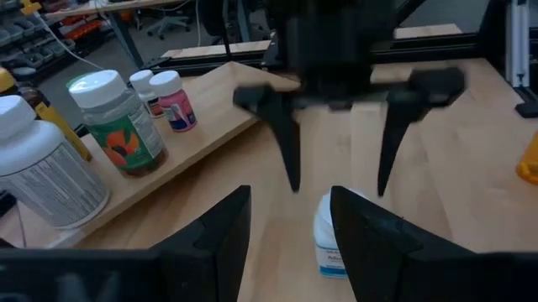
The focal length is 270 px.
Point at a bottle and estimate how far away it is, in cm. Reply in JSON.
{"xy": [47, 176], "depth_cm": 24.2}
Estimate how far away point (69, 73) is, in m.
3.306
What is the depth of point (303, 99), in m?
0.238
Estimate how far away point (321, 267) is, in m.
0.240
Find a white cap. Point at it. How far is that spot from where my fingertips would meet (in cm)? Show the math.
Where the fingertips would meet: at (296, 200), depth ≈ 11.0 cm
White cap: at (97, 87), depth ≈ 25.5 cm
Forward = object depth − fingertip depth = 25.5 − 11.0 = 14.5 cm
Right of the fingertips ≈ -17.4 cm
Down from the fingertips ≈ -8.1 cm
Distance = √(forward² + right² + down²) = √(14.5² + (-17.4)² + (-8.1)²) = 24.1 cm
